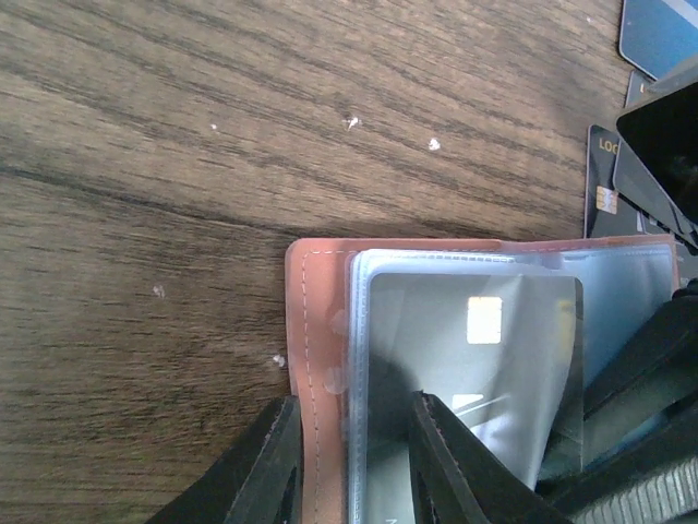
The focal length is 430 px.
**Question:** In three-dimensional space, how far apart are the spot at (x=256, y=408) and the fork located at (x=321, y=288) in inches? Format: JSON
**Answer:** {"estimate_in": null}

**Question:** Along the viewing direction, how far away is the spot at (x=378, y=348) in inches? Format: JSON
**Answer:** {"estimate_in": 3.7}

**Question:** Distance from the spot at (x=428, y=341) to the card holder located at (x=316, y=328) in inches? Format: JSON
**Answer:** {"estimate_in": 1.0}

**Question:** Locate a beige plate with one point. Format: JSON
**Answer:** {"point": null}

